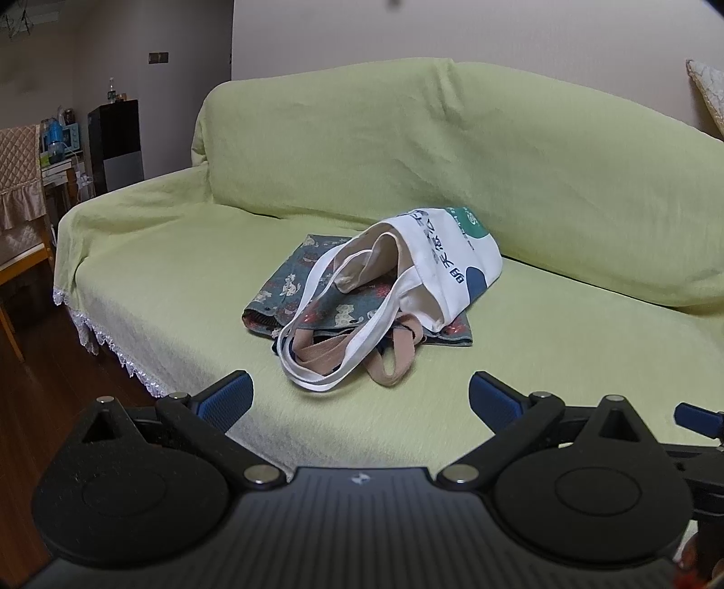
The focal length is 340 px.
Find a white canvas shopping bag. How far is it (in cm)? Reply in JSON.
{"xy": [446, 258], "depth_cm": 52.9}
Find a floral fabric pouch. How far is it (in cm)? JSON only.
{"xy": [338, 313], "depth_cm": 48.3}
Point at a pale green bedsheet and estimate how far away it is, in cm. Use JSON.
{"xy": [582, 342], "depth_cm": 47.2}
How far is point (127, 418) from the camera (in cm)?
7.3
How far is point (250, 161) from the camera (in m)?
0.961
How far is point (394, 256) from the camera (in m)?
0.509
